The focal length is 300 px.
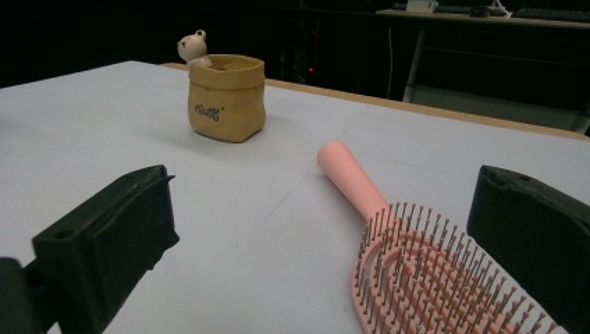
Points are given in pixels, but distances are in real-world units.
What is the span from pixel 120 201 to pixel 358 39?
1.779m

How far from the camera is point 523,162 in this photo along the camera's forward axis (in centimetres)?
29.8

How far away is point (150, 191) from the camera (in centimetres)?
7.7

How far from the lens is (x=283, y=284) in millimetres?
172

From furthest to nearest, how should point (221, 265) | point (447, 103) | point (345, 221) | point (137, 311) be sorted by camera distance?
point (447, 103)
point (345, 221)
point (221, 265)
point (137, 311)

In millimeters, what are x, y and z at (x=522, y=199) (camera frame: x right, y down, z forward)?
(53, 8, 69)

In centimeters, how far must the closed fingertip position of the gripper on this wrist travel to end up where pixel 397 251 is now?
8.1

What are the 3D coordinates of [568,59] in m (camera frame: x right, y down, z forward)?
(1.171, -0.460, 1.286)

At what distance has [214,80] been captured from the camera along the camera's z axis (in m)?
0.287

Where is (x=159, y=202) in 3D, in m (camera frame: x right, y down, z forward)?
(-0.036, 0.010, 0.081)

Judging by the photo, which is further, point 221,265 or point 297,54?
point 297,54

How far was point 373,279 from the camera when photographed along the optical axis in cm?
15.7

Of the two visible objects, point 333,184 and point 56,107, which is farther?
point 56,107

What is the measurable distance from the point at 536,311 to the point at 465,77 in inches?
64.12

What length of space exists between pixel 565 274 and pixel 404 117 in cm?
35.6

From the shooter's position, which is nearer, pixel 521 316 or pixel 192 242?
pixel 521 316

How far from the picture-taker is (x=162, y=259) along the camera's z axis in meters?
0.185

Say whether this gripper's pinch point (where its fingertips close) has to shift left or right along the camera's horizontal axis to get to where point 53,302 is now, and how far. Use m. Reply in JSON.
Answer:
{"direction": "left", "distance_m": 0.054}

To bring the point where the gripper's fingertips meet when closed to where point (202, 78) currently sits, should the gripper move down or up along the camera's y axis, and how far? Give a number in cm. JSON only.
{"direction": "up", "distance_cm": 9.2}

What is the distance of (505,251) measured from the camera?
0.073 metres

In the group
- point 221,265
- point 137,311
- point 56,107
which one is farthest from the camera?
point 56,107

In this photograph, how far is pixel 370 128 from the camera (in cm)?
36.1

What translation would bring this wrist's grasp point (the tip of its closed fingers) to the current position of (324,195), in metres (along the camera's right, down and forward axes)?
(0.016, 0.017, 0.133)

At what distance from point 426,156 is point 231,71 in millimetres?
209

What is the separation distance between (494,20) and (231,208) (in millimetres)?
1190

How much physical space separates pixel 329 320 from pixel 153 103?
1.241 ft

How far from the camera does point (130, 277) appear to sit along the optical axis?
69 mm
